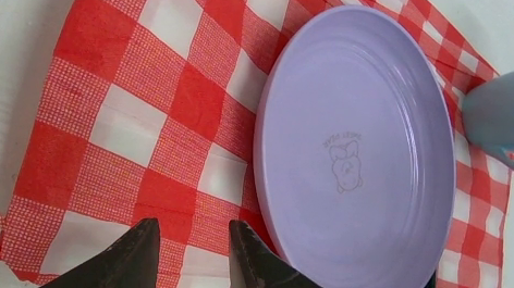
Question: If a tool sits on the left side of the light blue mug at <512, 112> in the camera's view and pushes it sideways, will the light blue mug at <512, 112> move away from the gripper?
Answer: yes

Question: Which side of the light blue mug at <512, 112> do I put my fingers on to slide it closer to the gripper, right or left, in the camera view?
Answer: right

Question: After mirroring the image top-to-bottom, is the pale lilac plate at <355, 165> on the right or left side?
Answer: right

